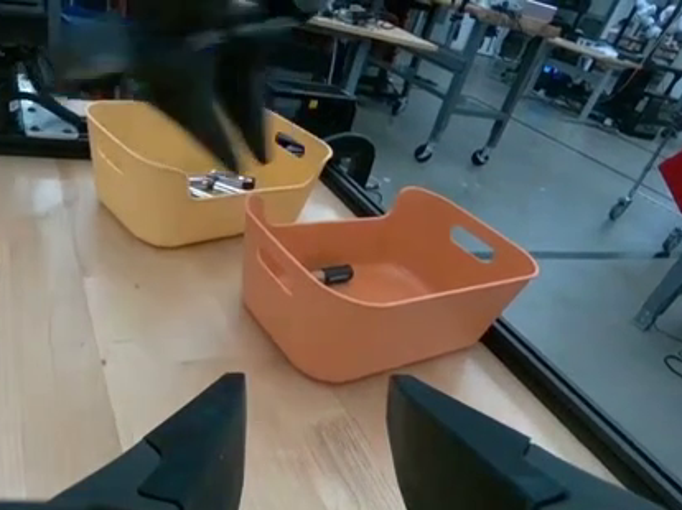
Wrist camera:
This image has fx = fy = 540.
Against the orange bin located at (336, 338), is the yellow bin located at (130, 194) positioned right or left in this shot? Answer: left
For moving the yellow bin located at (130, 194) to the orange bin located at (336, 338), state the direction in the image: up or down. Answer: down
